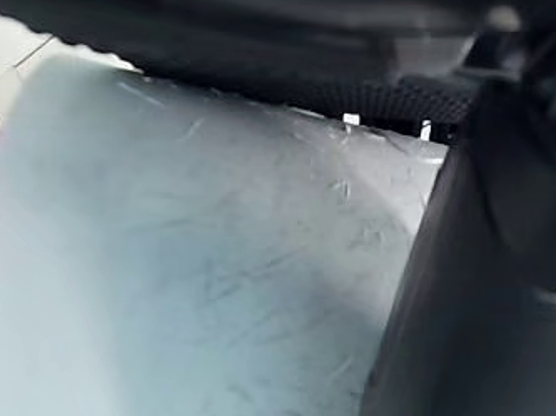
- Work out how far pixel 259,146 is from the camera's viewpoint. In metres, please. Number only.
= 0.087
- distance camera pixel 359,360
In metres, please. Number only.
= 0.080
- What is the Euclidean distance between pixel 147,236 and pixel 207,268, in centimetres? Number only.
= 1.0
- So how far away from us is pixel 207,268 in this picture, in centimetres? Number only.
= 8.2
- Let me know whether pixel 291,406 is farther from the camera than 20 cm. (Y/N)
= N
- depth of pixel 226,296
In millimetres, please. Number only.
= 81
